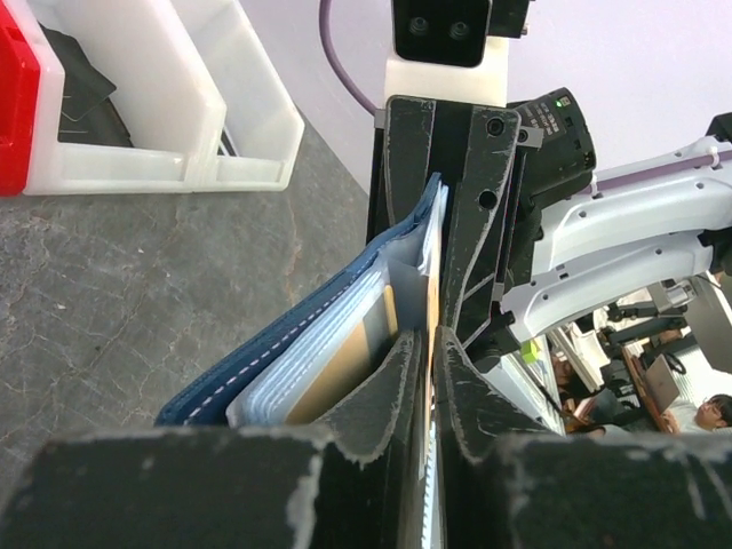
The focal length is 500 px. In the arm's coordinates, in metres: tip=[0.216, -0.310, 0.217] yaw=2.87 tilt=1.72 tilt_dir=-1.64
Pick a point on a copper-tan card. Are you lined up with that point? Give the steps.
Copper-tan card: at (366, 345)
Where the gripper would land, going straight down: (58, 543)
Offset right in the image ≈ -0.019 m (measured parallel to the ground, though from here the point appears right of the landing spot)
Offset up in the image ≈ -0.017 m (measured parallel to the ground, though from here the point appears above the landing spot)
Image right, in the arm's axes = (cos(yaw), sin(yaw)) = (cos(2.87), sin(2.87)) = (-0.963, 0.268)
Image up, in the arm's axes = (-sin(yaw), cos(yaw)) = (-0.268, -0.963)
Move = offset right × image right + offset up × image up = -0.019 × (-0.963, 0.268) + (-0.017) × (-0.268, -0.963) = (0.023, 0.011) m
Target = tip + move = (0.216, -0.310) + (0.023, 0.011) = (0.239, -0.299) m
Length of the move = √(0.023² + 0.011²) = 0.025 m
Lined up (within 0.02 m)? 0.025 ≥ 0.02, so no
